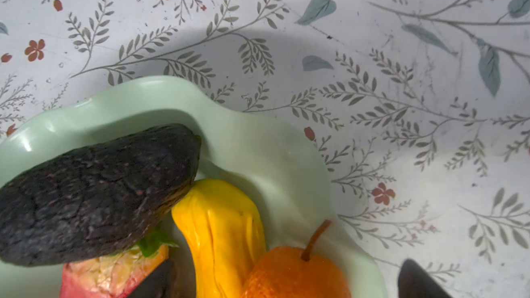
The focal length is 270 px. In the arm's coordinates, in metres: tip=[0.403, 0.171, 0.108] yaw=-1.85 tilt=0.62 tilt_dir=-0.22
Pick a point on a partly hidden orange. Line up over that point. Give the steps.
Partly hidden orange: at (296, 296)
Where the gripper would land: (291, 240)
Error right in the image ≈ 0.002 m
Error up in the image ≈ -0.015 m
Image right, in the arm's axes = (cos(yaw), sin(yaw)) = (cos(-1.85), sin(-1.85)) = (-0.276, -0.961)
Image up, in the arm's axes = (-sin(yaw), cos(yaw)) = (0.961, -0.276)
Move = error right · image right + error up · image up = 0.002 · (-0.276, -0.961) + (-0.015) · (0.961, -0.276) = (-0.015, 0.002) m
Target = tip + move = (0.403, 0.171) + (-0.015, 0.002) = (0.388, 0.173) m
Length of the move = √((-0.015)² + 0.002²) = 0.015 m
Lined up already (within 0.02 m)? 0.015 < 0.02, so yes
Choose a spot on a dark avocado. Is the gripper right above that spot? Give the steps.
Dark avocado: at (81, 206)
Where the gripper would land: (291, 240)
Error right in the image ≈ -0.085 m
Error up in the image ≈ 0.021 m
Image right, in the arm's axes = (cos(yaw), sin(yaw)) = (cos(-1.85), sin(-1.85)) = (-0.276, -0.961)
Image up, in the arm's axes = (-sin(yaw), cos(yaw)) = (0.961, -0.276)
Move = error right · image right + error up · image up = -0.085 · (-0.276, -0.961) + 0.021 · (0.961, -0.276) = (0.044, 0.076) m
Target = tip + move = (0.403, 0.171) + (0.044, 0.076) = (0.447, 0.247) m
Length of the move = √(0.044² + 0.076²) = 0.088 m
Lined up (within 0.02 m)? 0.088 ≥ 0.02, so no
